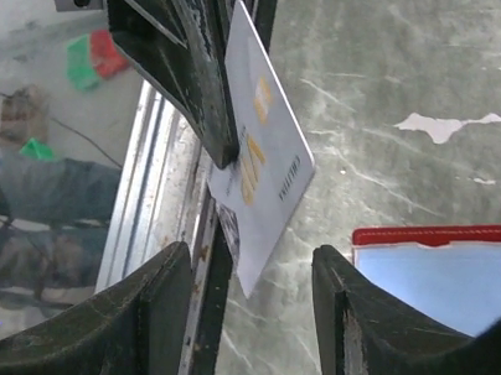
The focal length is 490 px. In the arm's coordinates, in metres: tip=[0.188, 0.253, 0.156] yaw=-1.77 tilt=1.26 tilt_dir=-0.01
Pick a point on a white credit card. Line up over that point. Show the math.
White credit card: at (267, 167)
Going straight down, the gripper lands at: (259, 249)
Error right in the picture: about 0.016 m
Error up in the picture: about 0.016 m
Picture right, in the arm's axes = (cos(yaw), sin(yaw)) = (cos(-1.77), sin(-1.77)) = (-0.198, -0.980)
Picture up, in the arm's axes = (-sin(yaw), cos(yaw)) = (0.980, -0.198)
Move = error right * picture right + error up * picture up = 0.016 * (-0.198, -0.980) + 0.016 * (0.980, -0.198) = (0.013, -0.019) m
Goal = tip + move = (0.188, 0.253) + (0.013, -0.019) = (0.201, 0.234) m
Length of the move = sqrt(0.013^2 + (-0.019)^2) = 0.023 m
Lined up already (within 0.02 m)? 0.023 >= 0.02, so no
